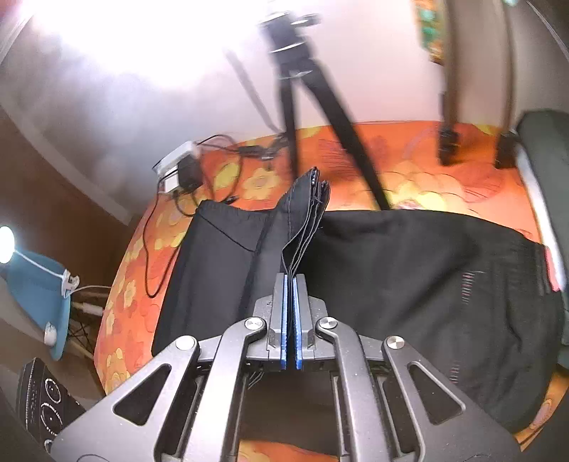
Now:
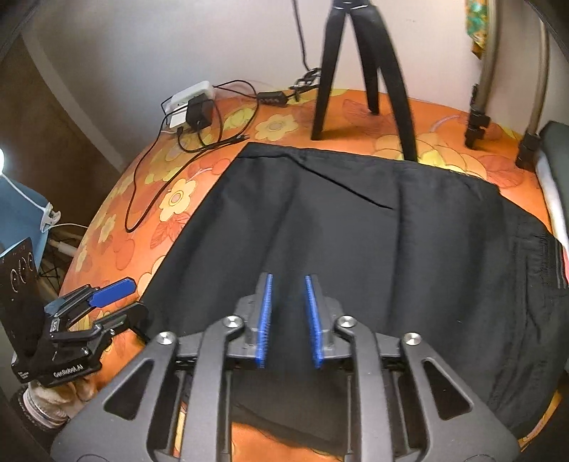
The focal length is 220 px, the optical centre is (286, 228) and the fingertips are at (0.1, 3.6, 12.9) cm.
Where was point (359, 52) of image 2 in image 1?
[318, 100]
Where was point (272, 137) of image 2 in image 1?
[259, 195]
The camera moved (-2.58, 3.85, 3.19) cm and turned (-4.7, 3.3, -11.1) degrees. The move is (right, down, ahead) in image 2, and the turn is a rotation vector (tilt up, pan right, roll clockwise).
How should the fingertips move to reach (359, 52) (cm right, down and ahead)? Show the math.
In image 1: (318, 100)
Lens distortion: too large to triangulate
Depth ≈ 16.0 cm
Right of the camera ≈ 7.4 cm
Down from the camera ≈ -17.9 cm
From the fingertips = (right, down, depth) − fingertips = (7.4, -17.9, 16.0) − (0.1, 3.6, 12.9) = (7.3, -21.5, 3.1) cm
Would the fingertips close on that exact spot? no
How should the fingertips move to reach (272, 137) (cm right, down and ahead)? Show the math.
In image 1: (259, 195)
Lens distortion: too large to triangulate
Depth ≈ 26.7 cm
Right of the camera ≈ -1.8 cm
Down from the camera ≈ -11.7 cm
From the fingertips = (right, down, depth) − fingertips = (-1.8, -11.7, 26.7) − (0.1, 3.6, 12.9) = (-1.9, -15.3, 13.8) cm
Would the fingertips close on that exact spot? no
